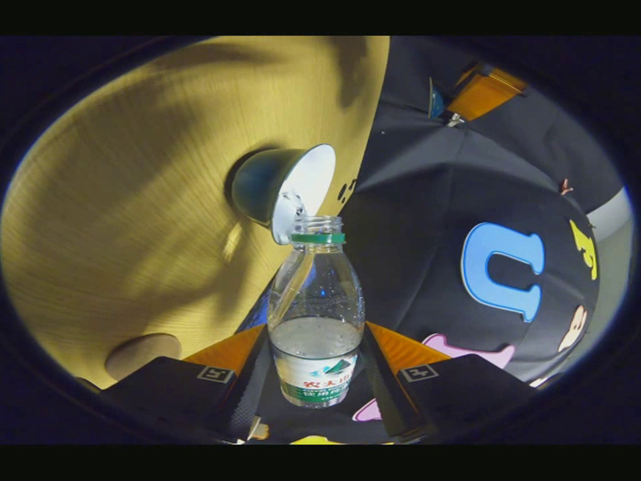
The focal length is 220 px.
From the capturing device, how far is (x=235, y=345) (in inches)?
4.01

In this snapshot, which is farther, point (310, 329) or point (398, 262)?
point (398, 262)

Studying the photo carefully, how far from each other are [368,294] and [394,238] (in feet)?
0.677

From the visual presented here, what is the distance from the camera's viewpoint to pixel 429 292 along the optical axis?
56.1 cm

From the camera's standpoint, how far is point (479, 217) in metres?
0.554

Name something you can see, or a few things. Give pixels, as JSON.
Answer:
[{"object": "coaster", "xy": [142, 354]}, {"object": "water bottle", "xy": [316, 300]}, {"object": "white-lined teacup", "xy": [288, 187]}]

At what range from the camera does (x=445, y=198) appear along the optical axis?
23.81 inches

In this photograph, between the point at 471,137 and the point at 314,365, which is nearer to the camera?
the point at 314,365

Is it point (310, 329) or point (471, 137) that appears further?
point (471, 137)

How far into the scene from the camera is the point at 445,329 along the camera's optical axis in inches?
20.08

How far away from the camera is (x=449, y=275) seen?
0.549 m

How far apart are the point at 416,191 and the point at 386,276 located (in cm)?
32.0

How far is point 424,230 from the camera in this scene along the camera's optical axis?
612 mm

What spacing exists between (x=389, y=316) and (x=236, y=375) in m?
0.601

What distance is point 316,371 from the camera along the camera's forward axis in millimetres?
106

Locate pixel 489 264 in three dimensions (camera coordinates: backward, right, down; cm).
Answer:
(-50.6, 49.9, 6.2)

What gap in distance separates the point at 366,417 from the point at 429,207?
685mm

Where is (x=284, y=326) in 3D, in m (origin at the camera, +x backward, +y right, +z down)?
(-0.112, -0.020, 0.053)
